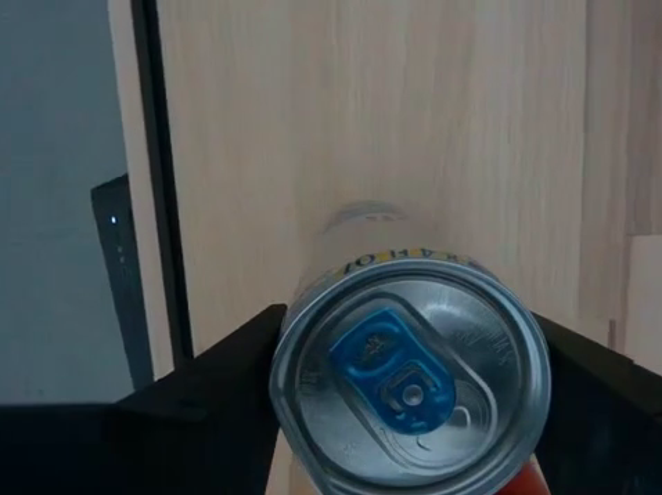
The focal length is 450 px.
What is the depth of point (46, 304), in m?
1.116
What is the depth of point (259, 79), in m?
0.207
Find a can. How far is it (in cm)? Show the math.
Location: (410, 371)
Endpoints: (278, 348), (546, 351)
Size in the image = sqrt((546 - 278)^2 + (351 - 348)^2) = 268 px
Real size: about 4.9 cm
Depth = focal length * real size / size in the image = 450 * 4.9 / 268 = 8.2 cm
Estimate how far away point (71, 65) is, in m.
1.040
